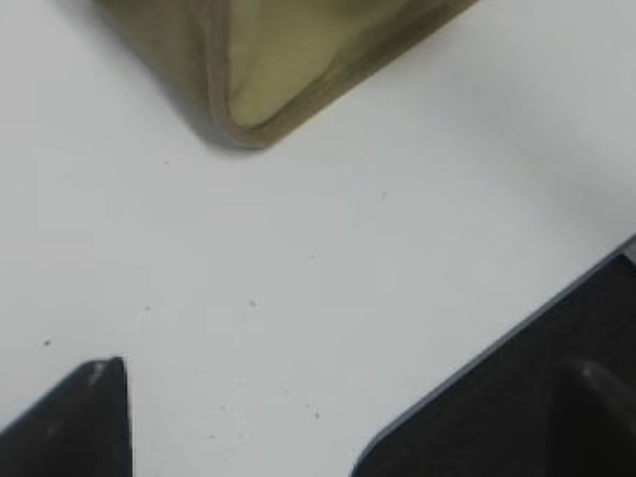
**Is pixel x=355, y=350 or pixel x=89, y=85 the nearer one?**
pixel x=355, y=350

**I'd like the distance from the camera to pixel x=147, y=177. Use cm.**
42.4

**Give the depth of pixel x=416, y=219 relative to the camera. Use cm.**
41.5

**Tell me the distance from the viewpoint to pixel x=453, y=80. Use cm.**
46.0

